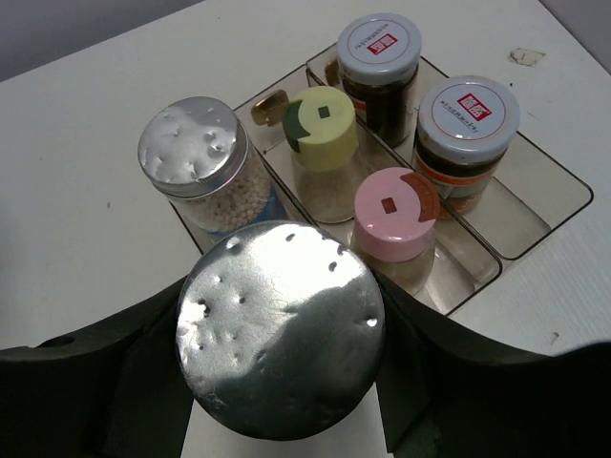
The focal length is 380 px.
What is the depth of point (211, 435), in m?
0.281
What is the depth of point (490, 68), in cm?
36.3
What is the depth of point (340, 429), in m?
0.268
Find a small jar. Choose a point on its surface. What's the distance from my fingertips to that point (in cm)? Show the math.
Where the fingertips would meet: pixel (289, 276), depth ~ 14.9 cm
Small jar: pixel (397, 200), depth ~ 20.8 cm
Ahead = object depth - fingertip depth = 20.8 - 14.9 = 5.9 cm
Right of the fingertips ~ 5.7 cm
Down from the fingertips ~ -3.5 cm
Straight-line distance = sqrt(ahead**2 + right**2 + down**2) = sqrt(5.9**2 + 5.7**2 + (-3.5)**2) = 8.9 cm
